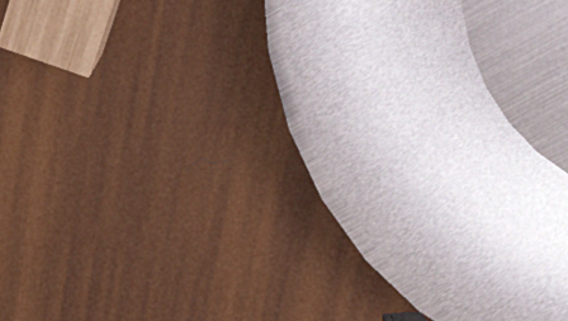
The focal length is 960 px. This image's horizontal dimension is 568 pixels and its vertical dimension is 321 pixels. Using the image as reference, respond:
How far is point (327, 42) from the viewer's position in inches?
8.21

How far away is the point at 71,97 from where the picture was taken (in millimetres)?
224

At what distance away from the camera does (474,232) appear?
0.228 meters

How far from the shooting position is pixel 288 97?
0.209 metres

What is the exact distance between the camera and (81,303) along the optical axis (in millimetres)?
241

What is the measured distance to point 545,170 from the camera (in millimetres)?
231

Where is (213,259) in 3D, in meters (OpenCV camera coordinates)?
(-0.017, 0.024, 0.239)

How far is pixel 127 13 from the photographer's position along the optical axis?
0.218m

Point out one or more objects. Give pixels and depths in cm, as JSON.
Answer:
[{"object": "block", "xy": [64, 1], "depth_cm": 19.4}, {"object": "plate", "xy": [539, 74], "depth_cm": 22.4}]

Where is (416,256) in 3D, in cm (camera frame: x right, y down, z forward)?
(3.0, 2.2, 22.5)

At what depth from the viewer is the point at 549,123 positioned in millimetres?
229
